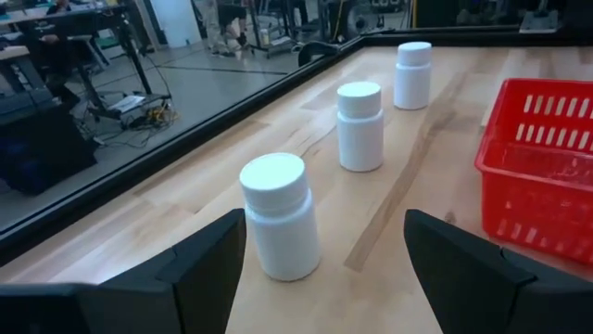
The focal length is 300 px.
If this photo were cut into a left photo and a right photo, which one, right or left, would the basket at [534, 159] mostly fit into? right
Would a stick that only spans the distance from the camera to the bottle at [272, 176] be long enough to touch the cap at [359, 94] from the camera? no
